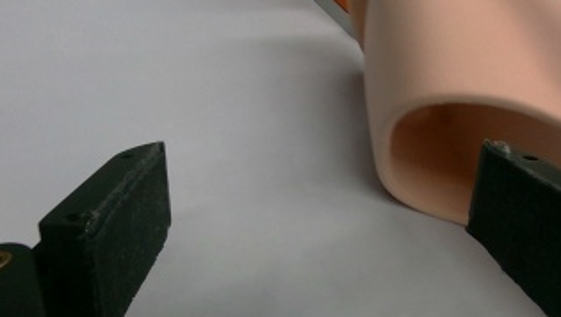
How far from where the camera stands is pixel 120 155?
3.59 inches

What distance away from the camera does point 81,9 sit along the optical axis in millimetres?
244

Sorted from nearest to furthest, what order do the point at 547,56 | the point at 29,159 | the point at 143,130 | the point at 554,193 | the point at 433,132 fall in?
the point at 554,193
the point at 547,56
the point at 29,159
the point at 143,130
the point at 433,132

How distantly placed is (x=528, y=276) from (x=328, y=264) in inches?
3.39

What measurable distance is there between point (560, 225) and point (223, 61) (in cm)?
20.1

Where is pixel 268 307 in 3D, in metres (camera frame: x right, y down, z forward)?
(-0.004, 0.054, 0.143)

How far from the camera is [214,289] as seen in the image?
0.142 m

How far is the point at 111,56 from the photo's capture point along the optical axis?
8.61 inches

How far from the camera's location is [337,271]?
0.519ft

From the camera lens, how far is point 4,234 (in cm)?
13.9

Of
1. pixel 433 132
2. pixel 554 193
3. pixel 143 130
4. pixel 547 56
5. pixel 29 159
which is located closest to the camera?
pixel 554 193

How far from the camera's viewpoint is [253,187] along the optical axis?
0.582ft

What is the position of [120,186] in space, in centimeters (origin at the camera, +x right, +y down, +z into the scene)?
(-3.2, 0.5, 7.7)

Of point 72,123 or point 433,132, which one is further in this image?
point 433,132

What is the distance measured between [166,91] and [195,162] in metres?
0.052

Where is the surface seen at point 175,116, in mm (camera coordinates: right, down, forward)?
(-53, -21, 197)

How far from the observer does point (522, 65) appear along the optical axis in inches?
5.28

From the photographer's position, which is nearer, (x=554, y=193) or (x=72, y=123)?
(x=554, y=193)

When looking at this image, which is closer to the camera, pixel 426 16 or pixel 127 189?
pixel 127 189

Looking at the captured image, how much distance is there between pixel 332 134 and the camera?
21.4 centimetres

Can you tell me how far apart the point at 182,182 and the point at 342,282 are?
0.260 ft

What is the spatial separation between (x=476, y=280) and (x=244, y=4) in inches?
9.50

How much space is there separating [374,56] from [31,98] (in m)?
0.162
